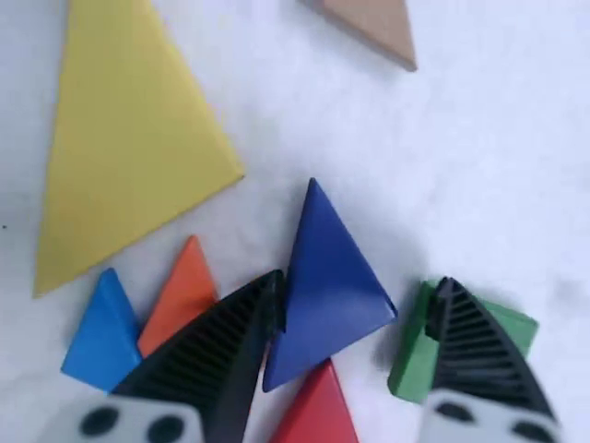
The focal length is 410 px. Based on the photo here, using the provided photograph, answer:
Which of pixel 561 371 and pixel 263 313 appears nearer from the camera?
pixel 263 313

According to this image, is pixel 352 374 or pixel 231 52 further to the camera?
pixel 352 374

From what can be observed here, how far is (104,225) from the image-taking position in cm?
10.1

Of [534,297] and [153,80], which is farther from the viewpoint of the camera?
[534,297]

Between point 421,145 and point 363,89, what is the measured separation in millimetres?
20

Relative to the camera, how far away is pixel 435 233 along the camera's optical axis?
0.11 meters

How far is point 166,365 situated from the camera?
8.7 centimetres

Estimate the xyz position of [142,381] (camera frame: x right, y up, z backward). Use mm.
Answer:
(-32, -32, -83)

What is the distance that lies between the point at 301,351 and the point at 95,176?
0.07m

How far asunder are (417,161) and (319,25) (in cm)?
4.0

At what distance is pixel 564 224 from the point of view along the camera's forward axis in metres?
0.11

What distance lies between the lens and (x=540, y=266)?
114 mm

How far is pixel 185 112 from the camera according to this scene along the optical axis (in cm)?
9.4

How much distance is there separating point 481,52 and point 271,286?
0.07m

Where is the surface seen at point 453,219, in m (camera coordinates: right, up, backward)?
(0.039, 0.001, -0.109)

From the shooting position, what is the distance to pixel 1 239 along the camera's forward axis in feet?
0.36

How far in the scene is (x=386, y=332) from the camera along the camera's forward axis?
0.392 feet

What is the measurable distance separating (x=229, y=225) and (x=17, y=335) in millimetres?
70

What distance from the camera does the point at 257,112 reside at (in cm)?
10.0

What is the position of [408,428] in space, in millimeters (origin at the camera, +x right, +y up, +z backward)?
(32, -64, -130)

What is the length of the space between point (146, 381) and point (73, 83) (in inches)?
2.57
